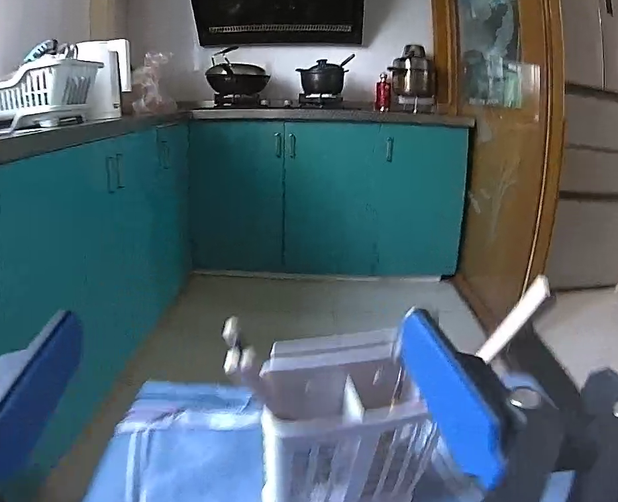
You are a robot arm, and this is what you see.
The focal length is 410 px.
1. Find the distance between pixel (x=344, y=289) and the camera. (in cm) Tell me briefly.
In this image, the depth of pixel (x=344, y=289) is roughly 189.0 centimetres.
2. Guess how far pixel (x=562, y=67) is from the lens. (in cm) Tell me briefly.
The estimated depth of pixel (x=562, y=67) from the camera is 105.4 centimetres.
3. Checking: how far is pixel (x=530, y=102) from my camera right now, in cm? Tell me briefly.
Pixel (x=530, y=102) appears at a camera distance of 119.2 centimetres.
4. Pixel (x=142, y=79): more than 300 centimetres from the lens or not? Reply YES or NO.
NO.
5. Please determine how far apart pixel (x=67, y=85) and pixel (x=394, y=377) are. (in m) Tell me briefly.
A string stretched from pixel (x=67, y=85) to pixel (x=394, y=377) would measure 1.003 metres.
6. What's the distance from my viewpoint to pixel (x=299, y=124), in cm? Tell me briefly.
The camera sees pixel (x=299, y=124) at a depth of 168.7 centimetres.
